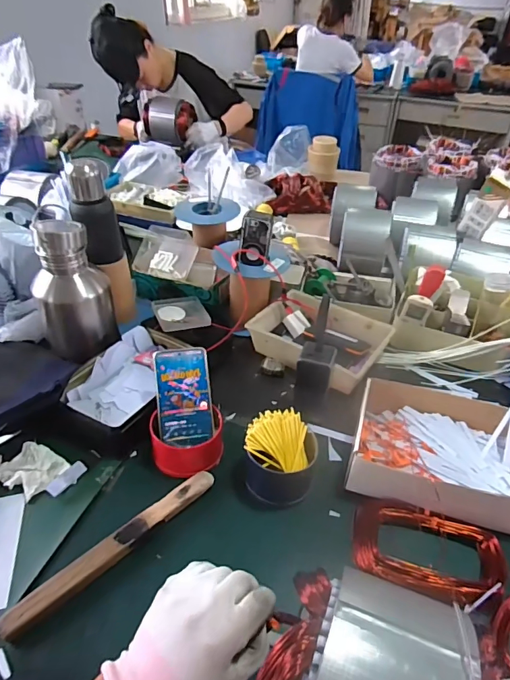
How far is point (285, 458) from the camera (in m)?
0.569
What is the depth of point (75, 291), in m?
0.675
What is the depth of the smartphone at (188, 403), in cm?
63.7
